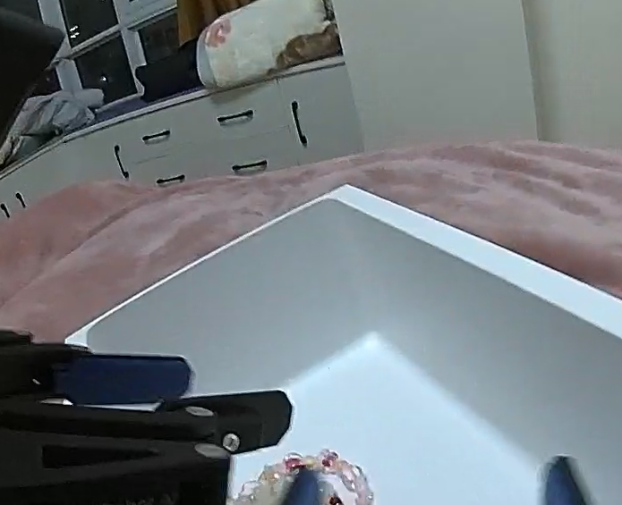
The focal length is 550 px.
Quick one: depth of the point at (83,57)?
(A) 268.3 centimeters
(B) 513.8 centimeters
A
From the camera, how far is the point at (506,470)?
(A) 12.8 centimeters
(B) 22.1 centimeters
B
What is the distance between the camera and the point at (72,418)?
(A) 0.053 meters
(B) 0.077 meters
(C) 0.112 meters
C
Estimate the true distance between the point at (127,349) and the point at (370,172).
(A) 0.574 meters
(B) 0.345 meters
B
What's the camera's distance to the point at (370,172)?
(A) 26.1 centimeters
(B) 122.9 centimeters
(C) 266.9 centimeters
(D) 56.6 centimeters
D
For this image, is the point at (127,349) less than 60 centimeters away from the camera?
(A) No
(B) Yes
B
